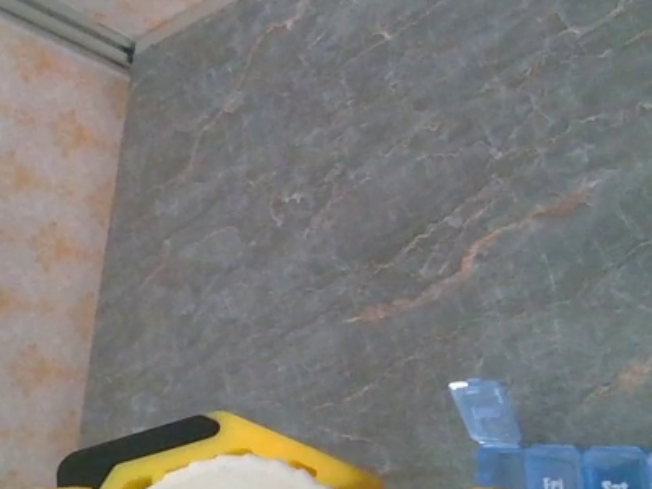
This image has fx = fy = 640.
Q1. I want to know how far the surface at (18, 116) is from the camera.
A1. 71.0 centimetres.

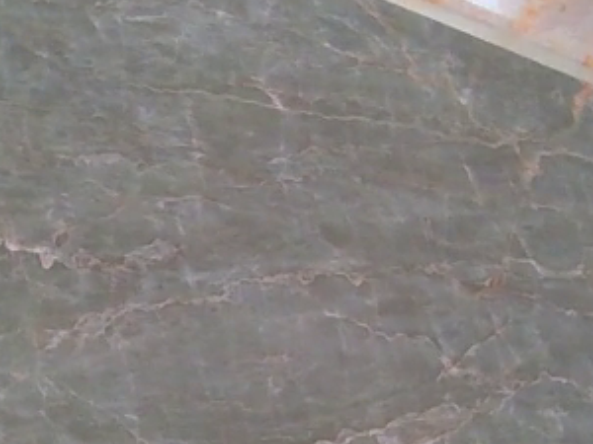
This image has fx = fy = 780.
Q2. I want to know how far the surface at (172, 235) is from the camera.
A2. 30.5 centimetres.

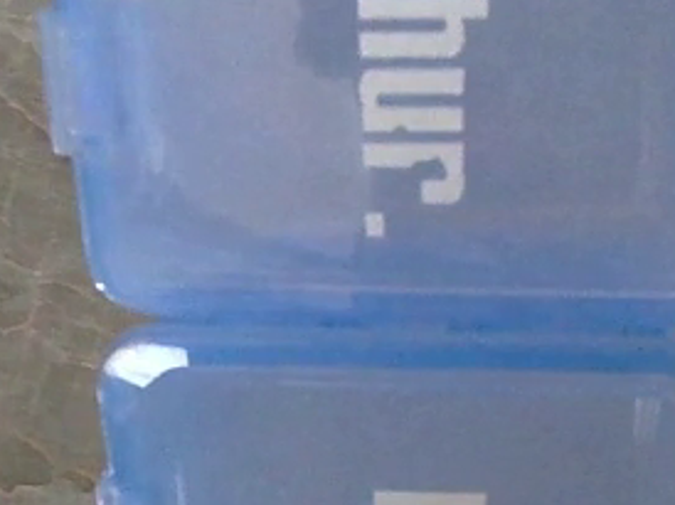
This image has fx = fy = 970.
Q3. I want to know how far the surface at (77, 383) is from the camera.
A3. 26.6 centimetres.

